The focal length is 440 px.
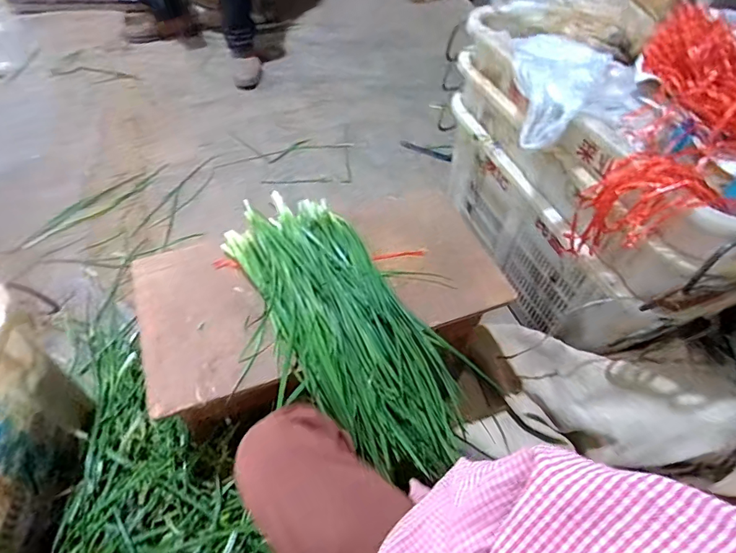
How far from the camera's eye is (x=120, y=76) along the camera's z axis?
1.554 metres

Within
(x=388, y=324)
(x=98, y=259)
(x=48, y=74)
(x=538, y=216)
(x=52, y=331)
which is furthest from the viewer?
(x=48, y=74)

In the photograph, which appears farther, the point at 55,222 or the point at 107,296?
the point at 55,222

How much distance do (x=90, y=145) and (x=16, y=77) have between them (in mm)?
434

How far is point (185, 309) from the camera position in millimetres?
698

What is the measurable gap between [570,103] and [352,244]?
1.294ft

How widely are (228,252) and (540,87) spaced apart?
1.870ft

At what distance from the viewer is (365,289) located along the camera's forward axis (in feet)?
2.255

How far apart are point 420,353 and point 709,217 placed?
1.342ft

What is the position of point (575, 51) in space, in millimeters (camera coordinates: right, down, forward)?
(357, -387, 759)

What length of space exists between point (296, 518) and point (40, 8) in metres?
2.241

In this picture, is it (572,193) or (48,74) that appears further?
(48,74)

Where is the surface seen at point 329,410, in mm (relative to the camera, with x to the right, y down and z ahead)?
(-54, 186, 616)

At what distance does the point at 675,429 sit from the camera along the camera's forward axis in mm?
737

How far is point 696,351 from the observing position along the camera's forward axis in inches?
30.35

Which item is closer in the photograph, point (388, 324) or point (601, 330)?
point (388, 324)

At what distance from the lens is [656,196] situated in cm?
57.6

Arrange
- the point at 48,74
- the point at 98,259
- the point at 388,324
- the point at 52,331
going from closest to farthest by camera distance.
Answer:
the point at 388,324 < the point at 52,331 < the point at 98,259 < the point at 48,74

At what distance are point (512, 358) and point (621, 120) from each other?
1.602 feet

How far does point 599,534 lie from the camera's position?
20.7cm

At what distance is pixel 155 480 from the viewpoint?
68.9 centimetres

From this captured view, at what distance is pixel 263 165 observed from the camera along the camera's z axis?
4.420 ft

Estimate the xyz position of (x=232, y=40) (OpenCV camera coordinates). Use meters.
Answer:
(-0.475, -0.827, 1.549)
